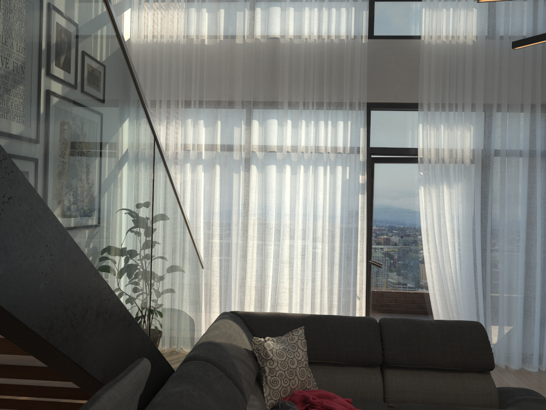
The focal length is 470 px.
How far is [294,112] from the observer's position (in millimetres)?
4473

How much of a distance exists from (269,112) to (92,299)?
138 inches

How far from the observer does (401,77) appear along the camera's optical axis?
4.59 meters

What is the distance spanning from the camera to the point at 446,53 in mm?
4398

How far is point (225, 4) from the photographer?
4529 millimetres

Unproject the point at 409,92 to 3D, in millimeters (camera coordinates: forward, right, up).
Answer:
(4588, 1322, 1094)

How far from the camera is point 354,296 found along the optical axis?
4578 millimetres

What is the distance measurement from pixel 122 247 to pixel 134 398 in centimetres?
56

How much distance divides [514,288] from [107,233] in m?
3.95

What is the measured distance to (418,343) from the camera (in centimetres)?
284

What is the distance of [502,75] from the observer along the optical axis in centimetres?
437

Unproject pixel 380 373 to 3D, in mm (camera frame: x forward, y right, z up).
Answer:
(2817, 643, -1005)

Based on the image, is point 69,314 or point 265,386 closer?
point 69,314

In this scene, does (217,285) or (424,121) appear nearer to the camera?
(424,121)

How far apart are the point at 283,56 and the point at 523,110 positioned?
89.7 inches

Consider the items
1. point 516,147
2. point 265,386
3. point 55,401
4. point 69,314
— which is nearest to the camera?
point 69,314

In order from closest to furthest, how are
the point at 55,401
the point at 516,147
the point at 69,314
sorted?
the point at 69,314, the point at 55,401, the point at 516,147

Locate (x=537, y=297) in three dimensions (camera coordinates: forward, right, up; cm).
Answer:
(430, 241, -84)

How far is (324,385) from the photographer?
9.07 feet

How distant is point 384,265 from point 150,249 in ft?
11.0

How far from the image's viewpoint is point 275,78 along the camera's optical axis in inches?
184

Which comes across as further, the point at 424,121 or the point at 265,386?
the point at 424,121

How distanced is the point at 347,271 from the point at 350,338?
5.31 feet
